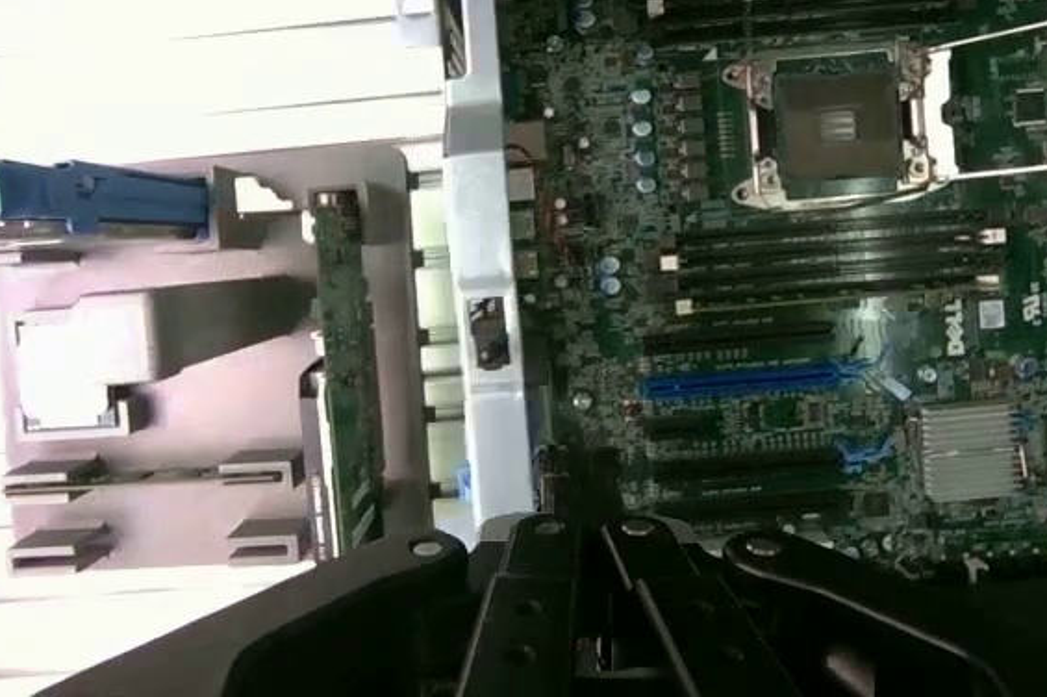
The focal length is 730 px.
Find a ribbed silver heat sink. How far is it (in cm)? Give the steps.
Location: (970, 451)
Endpoints: (965, 405), (973, 501)
Span in the image = √((973 − 965)² + (501 − 405)²) = 96 px
True span ≈ 4.6 cm
Depth = focal length × true span / span in the image = 730 × 4.6 / 96 = 35.0 cm
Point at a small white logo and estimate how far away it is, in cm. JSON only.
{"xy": [1033, 310], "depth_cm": 34.2}
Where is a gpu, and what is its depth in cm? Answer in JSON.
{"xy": [345, 362], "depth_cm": 30.7}
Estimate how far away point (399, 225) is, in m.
0.366
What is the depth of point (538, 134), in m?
0.317
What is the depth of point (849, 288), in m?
0.343
